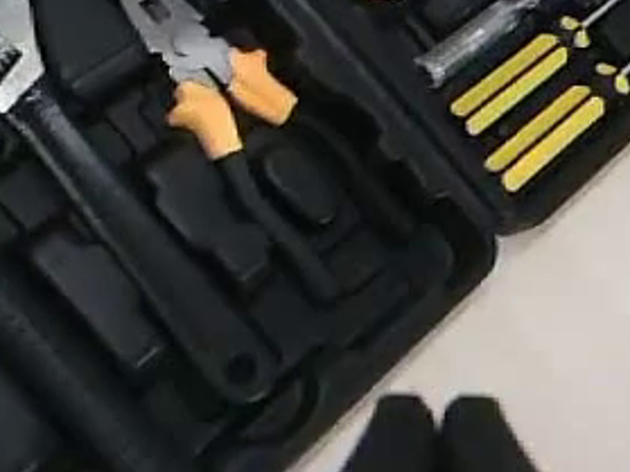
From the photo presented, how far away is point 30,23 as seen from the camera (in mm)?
396

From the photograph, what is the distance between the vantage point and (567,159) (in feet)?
1.489

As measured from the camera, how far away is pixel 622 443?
17.79 inches

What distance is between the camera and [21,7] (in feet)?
1.302

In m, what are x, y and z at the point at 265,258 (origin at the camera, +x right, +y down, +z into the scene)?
(-0.018, 0.008, 0.403)

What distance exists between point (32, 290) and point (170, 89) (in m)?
0.091

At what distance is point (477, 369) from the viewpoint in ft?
1.445

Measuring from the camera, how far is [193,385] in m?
0.380

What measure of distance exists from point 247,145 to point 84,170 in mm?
60

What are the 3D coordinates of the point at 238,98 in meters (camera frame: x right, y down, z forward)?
(-0.028, -0.051, 0.415)

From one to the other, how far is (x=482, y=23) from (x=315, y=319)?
0.148 m

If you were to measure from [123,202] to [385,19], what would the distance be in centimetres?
13.2

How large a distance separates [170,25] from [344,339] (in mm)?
132

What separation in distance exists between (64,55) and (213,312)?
0.104 meters

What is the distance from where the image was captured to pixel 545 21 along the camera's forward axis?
47.3cm

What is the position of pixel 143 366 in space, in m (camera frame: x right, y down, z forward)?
(-0.056, 0.043, 0.373)

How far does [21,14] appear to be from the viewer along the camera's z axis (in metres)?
0.396

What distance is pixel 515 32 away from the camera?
1.528 ft
